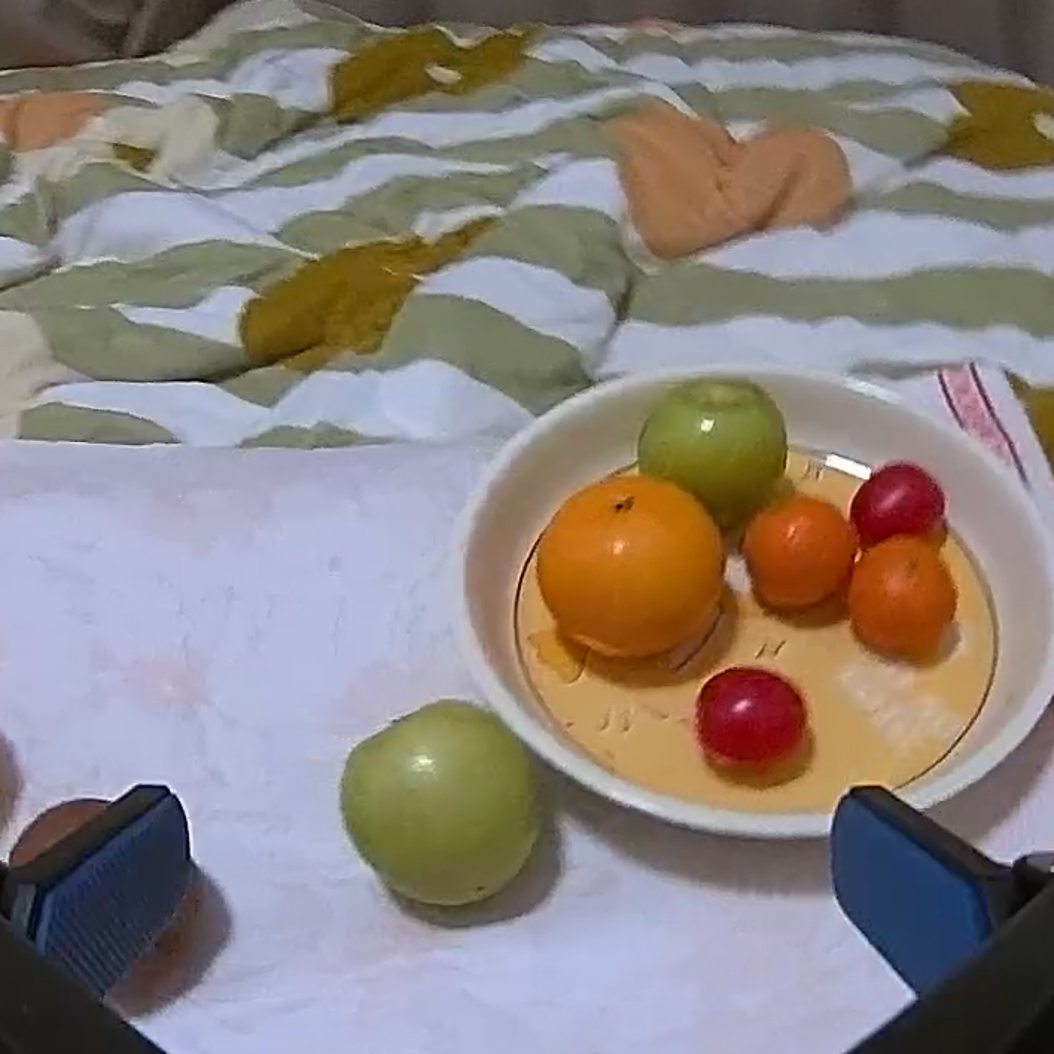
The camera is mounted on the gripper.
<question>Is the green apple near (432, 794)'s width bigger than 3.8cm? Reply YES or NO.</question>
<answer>YES</answer>
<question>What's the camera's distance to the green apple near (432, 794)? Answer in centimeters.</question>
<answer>28.3</answer>
